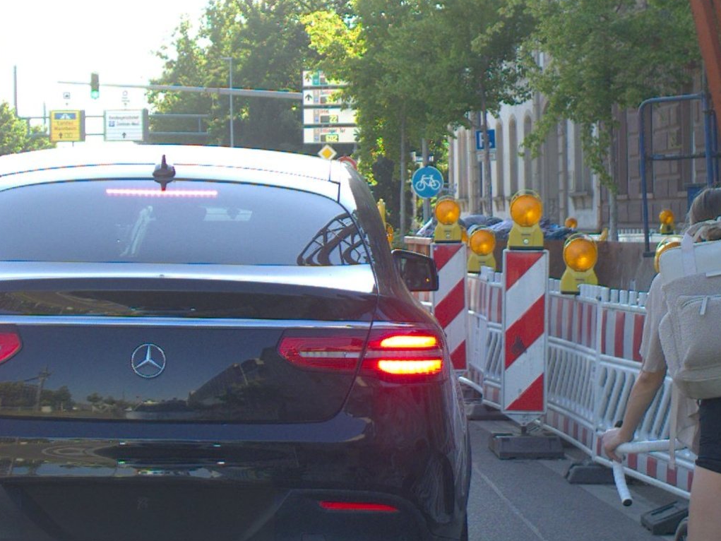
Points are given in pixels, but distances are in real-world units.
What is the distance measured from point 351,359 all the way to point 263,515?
526 mm

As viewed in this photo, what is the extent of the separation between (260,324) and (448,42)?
3650cm

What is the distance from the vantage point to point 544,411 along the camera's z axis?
1544cm

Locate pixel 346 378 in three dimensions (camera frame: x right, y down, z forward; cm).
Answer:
(-4, 31, 711)

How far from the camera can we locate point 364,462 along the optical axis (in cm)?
700

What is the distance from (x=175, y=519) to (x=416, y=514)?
0.70 m

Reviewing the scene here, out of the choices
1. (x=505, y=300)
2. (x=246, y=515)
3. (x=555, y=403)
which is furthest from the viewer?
(x=505, y=300)

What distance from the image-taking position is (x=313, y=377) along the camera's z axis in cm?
697

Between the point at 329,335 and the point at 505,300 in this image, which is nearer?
the point at 329,335

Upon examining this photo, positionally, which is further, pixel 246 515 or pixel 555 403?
pixel 555 403

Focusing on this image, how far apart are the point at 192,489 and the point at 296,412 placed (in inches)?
14.7

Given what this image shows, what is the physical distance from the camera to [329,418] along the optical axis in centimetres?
699

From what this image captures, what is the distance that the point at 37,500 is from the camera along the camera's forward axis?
702 centimetres

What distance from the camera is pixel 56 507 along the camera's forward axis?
22.9 ft

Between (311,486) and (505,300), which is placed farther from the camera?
(505,300)

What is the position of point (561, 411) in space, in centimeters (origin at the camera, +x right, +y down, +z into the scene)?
(127, 89, 1545)

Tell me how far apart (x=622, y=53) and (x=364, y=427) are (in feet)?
79.0

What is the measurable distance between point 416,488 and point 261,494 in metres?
0.45

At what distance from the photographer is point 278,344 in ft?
23.1

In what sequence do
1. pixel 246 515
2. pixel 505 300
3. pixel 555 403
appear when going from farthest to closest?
pixel 505 300 > pixel 555 403 > pixel 246 515

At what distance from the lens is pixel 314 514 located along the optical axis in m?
6.95

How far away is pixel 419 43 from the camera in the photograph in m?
44.0

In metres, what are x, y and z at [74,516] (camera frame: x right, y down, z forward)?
(-0.82, 0.70, 6.91)
